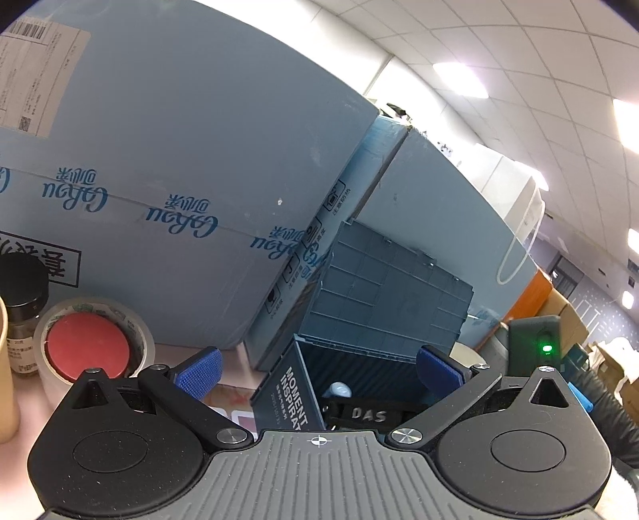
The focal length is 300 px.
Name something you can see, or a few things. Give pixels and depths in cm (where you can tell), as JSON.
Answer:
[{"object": "dark-capped jar", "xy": [21, 292]}, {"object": "red core", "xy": [91, 348], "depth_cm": 15.1}]

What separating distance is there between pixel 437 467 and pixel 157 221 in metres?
0.22

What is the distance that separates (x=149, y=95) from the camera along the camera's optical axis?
0.445 feet

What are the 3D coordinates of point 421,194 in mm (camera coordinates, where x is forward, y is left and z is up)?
(241, -87, 71)

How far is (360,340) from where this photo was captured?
0.850 feet

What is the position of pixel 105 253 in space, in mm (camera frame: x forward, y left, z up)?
(183, 163, 18)

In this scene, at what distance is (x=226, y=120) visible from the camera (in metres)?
0.17

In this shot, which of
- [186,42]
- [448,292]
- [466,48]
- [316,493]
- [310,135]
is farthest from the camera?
[466,48]

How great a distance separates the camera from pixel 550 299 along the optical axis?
600 mm

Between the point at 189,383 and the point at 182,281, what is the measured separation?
0.462ft

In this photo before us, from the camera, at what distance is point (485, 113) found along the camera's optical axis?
10.559ft

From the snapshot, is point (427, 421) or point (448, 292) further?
point (448, 292)

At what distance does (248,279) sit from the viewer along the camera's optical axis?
257 mm

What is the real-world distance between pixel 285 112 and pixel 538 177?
5.32 metres

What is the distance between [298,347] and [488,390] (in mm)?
161

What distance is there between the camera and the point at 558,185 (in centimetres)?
342.1

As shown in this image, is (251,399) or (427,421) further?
(251,399)

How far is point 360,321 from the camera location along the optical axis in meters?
0.25
